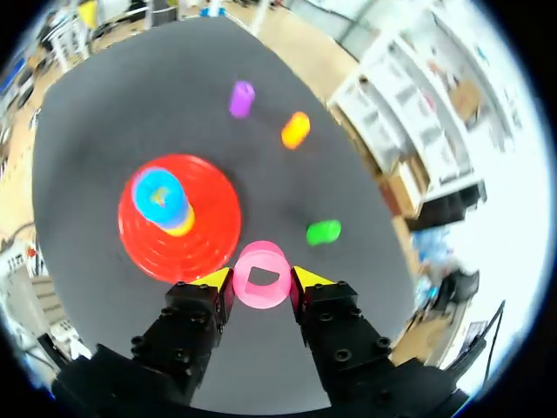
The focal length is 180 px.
Tell me if the green cylinder is wider than 8 cm. Answer yes or no. No.
Could you estimate how far the green cylinder is from the camera? No need to be exact. 25 cm.
